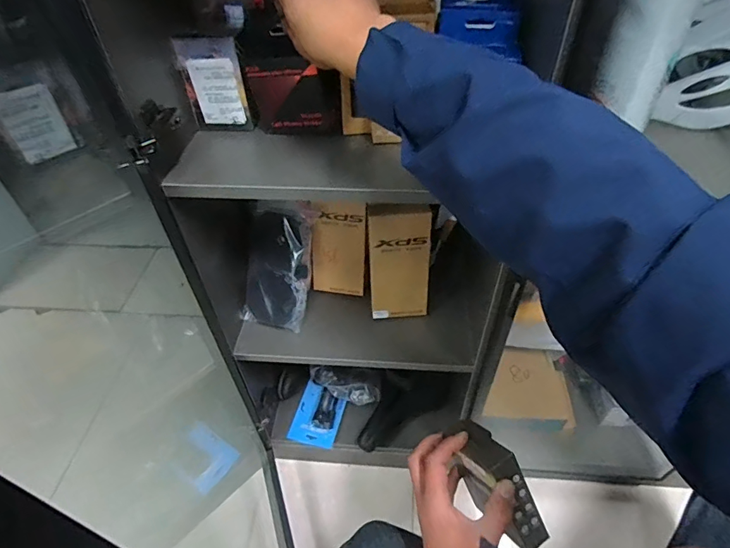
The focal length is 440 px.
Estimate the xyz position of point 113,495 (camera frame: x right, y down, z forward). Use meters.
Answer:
(-0.437, 0.384, 0.772)

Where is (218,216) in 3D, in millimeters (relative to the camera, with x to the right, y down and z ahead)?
(-220, -86, 667)

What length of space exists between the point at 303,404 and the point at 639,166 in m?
0.853

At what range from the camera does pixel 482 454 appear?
0.494 metres

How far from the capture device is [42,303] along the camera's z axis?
4.603 ft

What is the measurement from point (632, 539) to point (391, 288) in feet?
2.093

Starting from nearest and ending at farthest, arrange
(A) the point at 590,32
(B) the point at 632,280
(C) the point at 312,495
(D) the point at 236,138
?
(B) the point at 632,280 < (A) the point at 590,32 < (D) the point at 236,138 < (C) the point at 312,495

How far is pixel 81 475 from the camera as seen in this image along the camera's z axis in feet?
2.465

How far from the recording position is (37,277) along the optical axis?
1.388 metres

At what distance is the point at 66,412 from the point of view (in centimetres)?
77.4

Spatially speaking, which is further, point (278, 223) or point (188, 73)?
point (278, 223)

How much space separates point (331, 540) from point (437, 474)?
0.528 meters

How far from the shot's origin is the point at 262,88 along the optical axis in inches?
19.72

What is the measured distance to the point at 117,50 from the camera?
466 millimetres

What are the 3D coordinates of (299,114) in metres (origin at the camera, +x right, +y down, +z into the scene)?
(-0.077, -0.188, 0.523)

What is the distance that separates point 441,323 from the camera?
0.741 metres

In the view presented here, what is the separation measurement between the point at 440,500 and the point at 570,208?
34.6 cm

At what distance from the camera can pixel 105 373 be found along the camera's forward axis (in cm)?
84.7

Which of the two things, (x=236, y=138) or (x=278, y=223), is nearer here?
(x=236, y=138)

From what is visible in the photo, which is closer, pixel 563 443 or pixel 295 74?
pixel 295 74

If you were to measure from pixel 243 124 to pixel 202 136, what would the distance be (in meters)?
0.052

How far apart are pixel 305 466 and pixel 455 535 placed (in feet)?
2.003

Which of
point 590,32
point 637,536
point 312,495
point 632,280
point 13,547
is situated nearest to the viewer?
point 13,547
